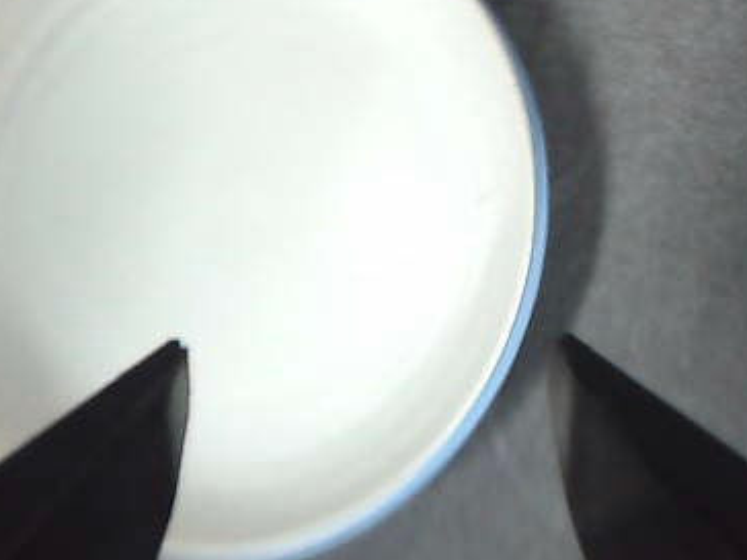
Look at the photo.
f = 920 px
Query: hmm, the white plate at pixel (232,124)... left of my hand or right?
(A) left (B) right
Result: A
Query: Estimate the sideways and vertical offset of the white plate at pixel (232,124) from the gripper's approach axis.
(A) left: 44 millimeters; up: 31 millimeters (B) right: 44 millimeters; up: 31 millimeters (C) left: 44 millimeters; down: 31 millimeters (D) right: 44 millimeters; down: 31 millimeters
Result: C
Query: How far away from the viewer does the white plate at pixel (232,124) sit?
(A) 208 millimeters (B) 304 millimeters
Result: B
